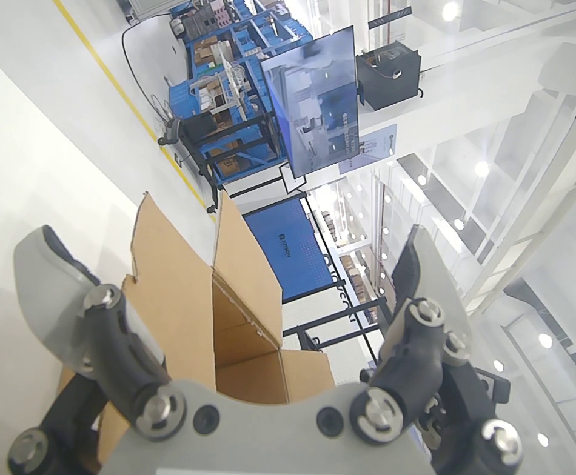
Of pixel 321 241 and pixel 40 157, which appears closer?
pixel 40 157

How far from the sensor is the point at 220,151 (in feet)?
10.22

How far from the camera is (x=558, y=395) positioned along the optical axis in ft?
15.95

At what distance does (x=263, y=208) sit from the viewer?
166.54 inches

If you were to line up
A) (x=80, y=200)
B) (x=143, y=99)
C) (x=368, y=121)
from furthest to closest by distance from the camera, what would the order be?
(x=368, y=121), (x=143, y=99), (x=80, y=200)

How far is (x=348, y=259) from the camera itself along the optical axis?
18.837ft

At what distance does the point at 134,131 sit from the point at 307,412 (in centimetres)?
238.2

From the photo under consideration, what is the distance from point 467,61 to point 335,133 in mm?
2020

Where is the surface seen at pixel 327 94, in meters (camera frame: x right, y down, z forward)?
(0.421, -1.495, 2.960)

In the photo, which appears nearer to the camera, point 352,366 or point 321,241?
point 352,366

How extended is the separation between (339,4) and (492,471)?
643.1 centimetres

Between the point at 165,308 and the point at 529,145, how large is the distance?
5559mm

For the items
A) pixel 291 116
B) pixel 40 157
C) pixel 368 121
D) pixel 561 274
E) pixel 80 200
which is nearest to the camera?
pixel 40 157

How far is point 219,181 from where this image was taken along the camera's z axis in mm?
3513

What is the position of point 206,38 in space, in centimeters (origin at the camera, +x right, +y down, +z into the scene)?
(-121.8, -299.3, 403.0)

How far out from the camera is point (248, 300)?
1.272 ft

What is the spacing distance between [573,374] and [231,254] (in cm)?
657.8

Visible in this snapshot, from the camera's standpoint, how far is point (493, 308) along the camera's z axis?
5848mm

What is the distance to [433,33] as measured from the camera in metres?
4.12

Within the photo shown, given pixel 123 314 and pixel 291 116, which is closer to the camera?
pixel 123 314

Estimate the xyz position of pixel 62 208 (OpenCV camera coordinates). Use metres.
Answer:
(-0.263, -0.033, 0.314)

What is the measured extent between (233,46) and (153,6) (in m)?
1.64

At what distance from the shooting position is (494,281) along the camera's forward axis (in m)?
5.42
